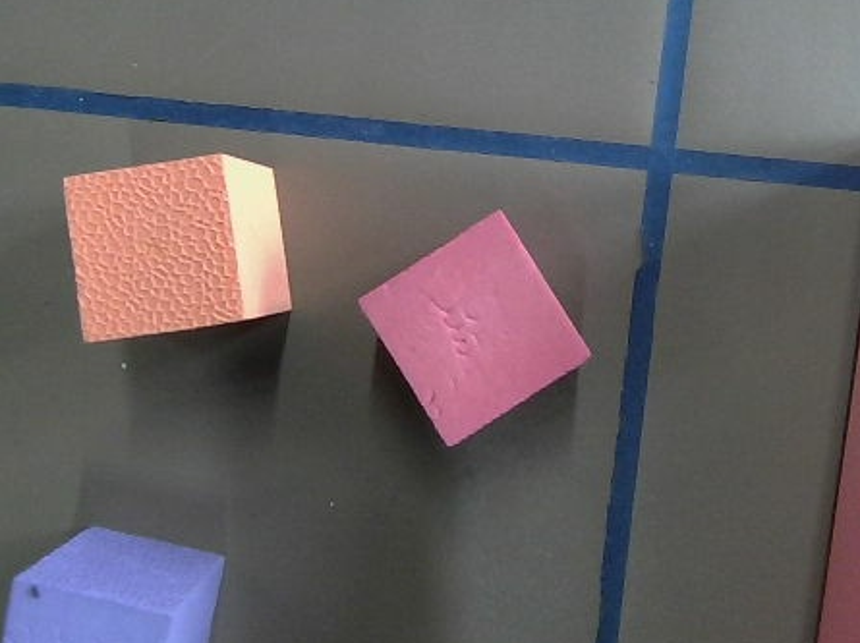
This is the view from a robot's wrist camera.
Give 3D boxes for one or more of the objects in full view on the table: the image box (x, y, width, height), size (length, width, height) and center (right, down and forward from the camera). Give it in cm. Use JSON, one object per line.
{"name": "pink cube", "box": [64, 154, 228, 188], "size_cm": [6.3, 5.9, 6.1], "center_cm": [-9.2, -2.9, 34.9]}

